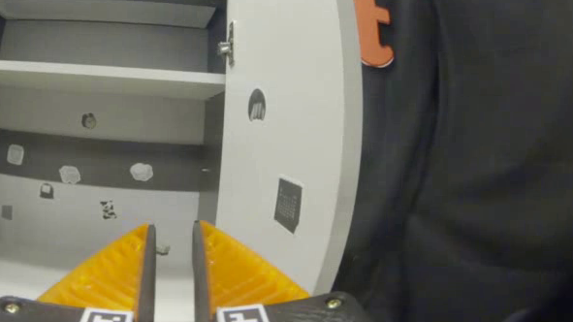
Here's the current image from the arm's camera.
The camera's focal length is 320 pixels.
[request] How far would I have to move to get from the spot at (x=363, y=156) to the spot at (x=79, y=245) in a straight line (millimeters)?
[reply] 783 millimeters
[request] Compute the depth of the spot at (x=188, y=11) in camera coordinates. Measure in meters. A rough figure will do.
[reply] 0.50 meters
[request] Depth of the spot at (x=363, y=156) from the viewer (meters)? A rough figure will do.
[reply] 0.91 meters
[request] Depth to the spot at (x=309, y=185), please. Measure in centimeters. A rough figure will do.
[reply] 21 centimeters
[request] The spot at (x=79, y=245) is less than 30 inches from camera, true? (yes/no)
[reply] yes
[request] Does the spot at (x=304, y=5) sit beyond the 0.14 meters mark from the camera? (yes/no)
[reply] yes
